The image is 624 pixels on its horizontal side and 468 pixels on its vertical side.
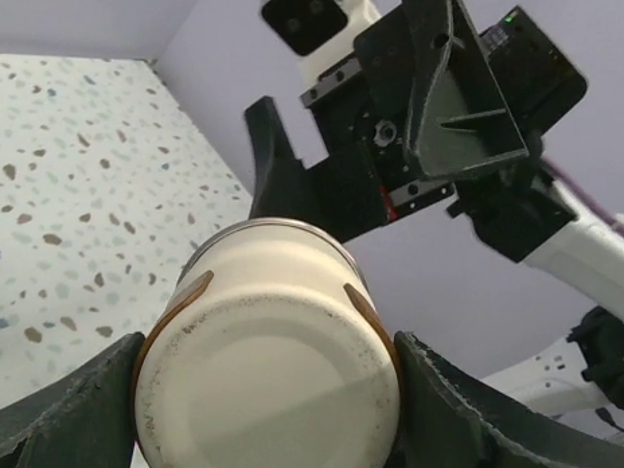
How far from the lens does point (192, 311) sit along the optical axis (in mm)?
118

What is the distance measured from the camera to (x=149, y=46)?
983mm

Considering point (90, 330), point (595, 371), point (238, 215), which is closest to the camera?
point (595, 371)

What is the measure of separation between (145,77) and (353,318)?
0.937 m

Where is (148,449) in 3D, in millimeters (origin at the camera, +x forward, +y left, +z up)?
(120, 38, -51)

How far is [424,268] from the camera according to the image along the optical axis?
89.4 centimetres

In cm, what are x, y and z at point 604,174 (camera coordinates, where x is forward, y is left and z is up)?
(73.2, -40.6, 8.3)

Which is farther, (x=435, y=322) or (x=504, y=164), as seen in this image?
(x=435, y=322)

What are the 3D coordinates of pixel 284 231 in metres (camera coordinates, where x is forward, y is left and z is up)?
(0.163, 0.009, 0.001)

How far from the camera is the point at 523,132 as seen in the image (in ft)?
1.168

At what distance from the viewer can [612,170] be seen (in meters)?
0.727

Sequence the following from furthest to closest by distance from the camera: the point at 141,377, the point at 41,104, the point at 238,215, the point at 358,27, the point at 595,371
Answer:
the point at 238,215, the point at 41,104, the point at 595,371, the point at 358,27, the point at 141,377

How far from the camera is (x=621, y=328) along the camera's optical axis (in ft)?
1.637

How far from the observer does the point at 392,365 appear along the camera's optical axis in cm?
12.4

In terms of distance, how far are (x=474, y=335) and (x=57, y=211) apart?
2.179ft

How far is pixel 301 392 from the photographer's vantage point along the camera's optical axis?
122 millimetres

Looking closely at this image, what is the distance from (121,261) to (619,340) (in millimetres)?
558

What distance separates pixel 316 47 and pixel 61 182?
0.468m

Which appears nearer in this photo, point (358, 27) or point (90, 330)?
point (358, 27)

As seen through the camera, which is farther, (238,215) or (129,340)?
(238,215)

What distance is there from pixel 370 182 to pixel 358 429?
0.641ft

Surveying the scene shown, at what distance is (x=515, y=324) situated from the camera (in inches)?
33.30

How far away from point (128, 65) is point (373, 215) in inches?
31.07
